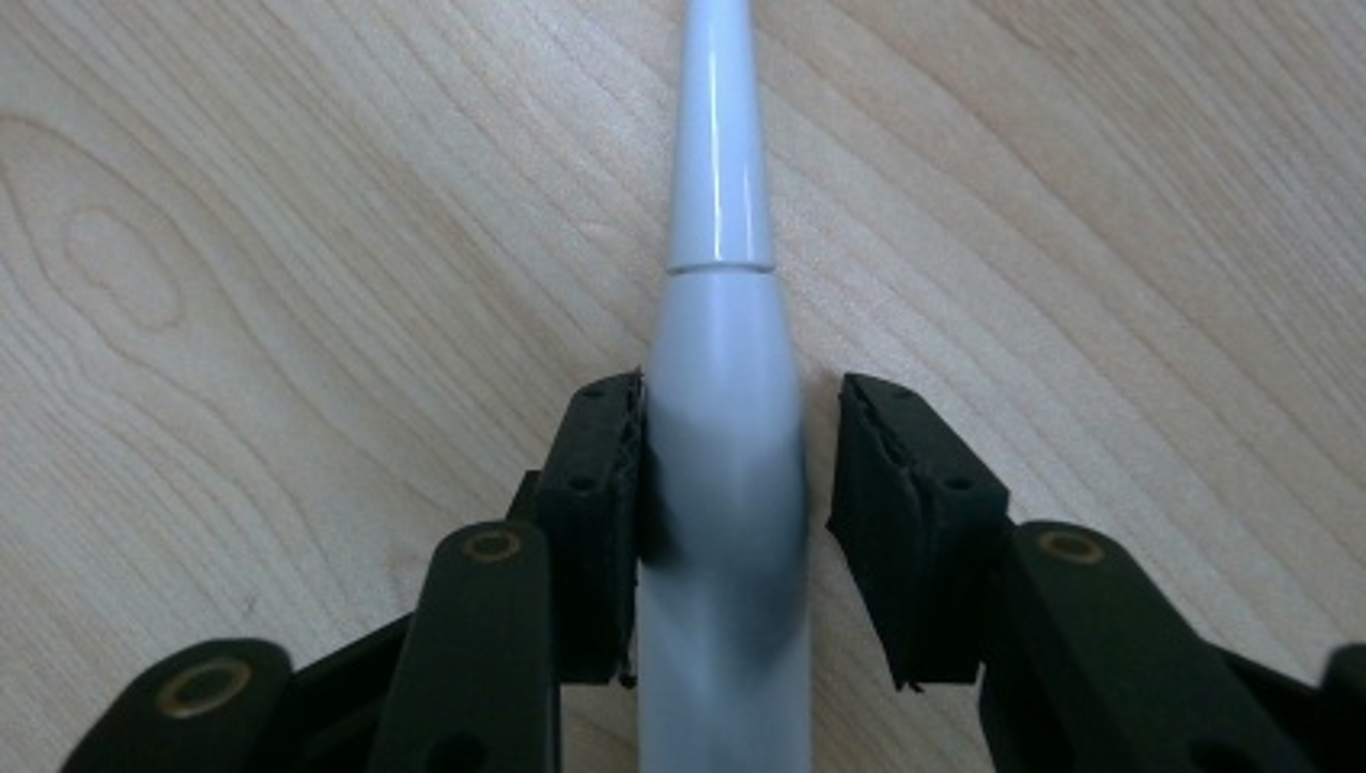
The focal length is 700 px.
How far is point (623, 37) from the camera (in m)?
0.111
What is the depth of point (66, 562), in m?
0.115
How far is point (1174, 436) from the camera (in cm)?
11.1
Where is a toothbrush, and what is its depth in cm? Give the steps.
Pixel: (723, 645)
Edge pixels: (649, 386), (797, 386)
Size in pixels = 797 - 649 = 148 px
Real size: about 1.8 cm
Depth = focal length * real size / size in pixels = 700 * 1.8 / 148 = 8.5 cm
